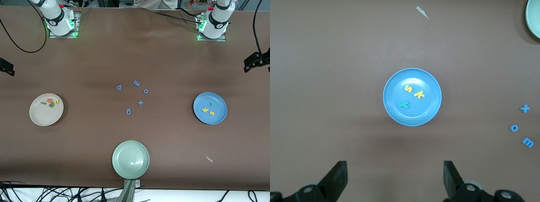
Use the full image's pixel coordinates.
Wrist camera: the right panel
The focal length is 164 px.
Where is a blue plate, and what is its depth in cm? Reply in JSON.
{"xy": [396, 113], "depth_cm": 57.1}
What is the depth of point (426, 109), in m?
0.573
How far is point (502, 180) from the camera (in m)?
0.616
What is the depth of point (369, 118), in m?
0.587
